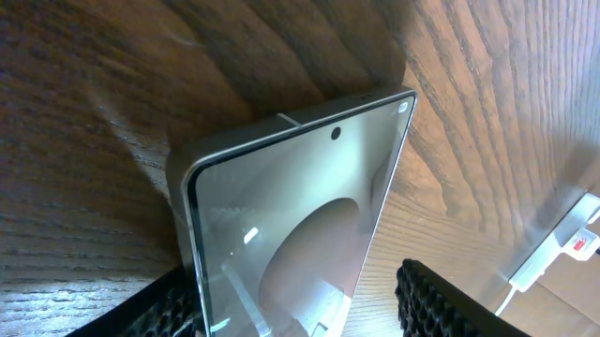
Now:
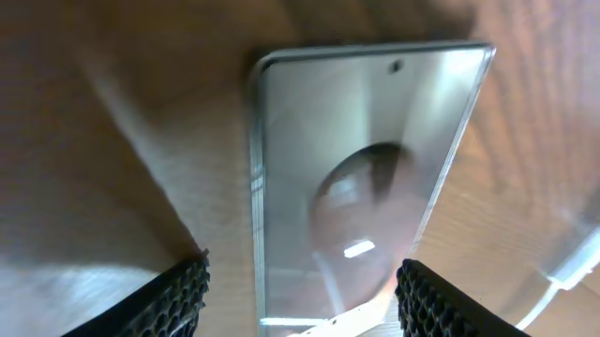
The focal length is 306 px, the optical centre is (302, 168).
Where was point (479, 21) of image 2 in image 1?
[417, 71]
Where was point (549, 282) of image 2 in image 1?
[510, 285]
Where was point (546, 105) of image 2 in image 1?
[491, 135]
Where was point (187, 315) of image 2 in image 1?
on the gripper
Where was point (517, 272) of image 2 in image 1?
[477, 280]
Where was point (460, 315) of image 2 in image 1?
on the gripper
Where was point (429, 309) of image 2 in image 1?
on the gripper
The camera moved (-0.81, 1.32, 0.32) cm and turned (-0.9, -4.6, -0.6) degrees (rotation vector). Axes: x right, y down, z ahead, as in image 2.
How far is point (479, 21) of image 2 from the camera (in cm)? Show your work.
Match in image 1: (417, 71)
Lens distortion: small
With the camera's turn undone = (417, 71) rotated by (0.9, 4.6, 0.6) degrees = (448, 64)
Disparity in y = 64 - 21 = 43 px
Pixels from centre = 64 - 168 = -104 px
Depth = (focal length × move down - pixels from centre × move ahead) / disparity = (306 × 1.32 - (-104) × 0.32) / 43 = (403.92 - (-33.28)) / 43 = 437.2 / 43 = 10.2 cm
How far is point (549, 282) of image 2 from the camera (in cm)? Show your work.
Match in image 1: (510, 285)
Lens distortion: small
With the camera's turn undone = (510, 285) rotated by (0.9, 4.6, 0.6) degrees = (545, 289)
Disparity in y = 289 - 282 = 7 px, too small to triangulate
Depth ≈ 54.3 cm
